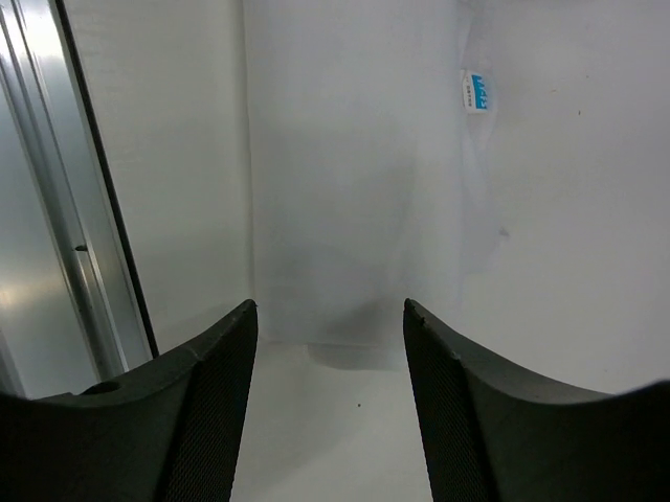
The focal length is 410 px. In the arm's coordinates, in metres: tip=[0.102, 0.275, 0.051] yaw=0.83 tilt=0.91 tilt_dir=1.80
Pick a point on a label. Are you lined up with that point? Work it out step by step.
Label: pixel (475, 98)
Spot straight below the gripper: (269, 285)
Error right in the picture ≈ 0.129 m
Error up in the picture ≈ 0.094 m
Picture right, in the arm's axes = (cos(yaw), sin(yaw)) = (cos(0.83), sin(0.83)) = (0.675, 0.738)
Picture up, in the arm's axes = (-sin(yaw), cos(yaw)) = (-0.738, 0.675)
Move = error right × picture right + error up × picture up = 0.129 × (0.675, 0.738) + 0.094 × (-0.738, 0.675) = (0.018, 0.159) m
Goal = tip + move = (0.102, 0.275) + (0.018, 0.159) = (0.120, 0.434) m
Length of the move = √(0.018² + 0.159²) = 0.160 m
Lined up (within 0.02 m)? 0.160 ≥ 0.02, so no
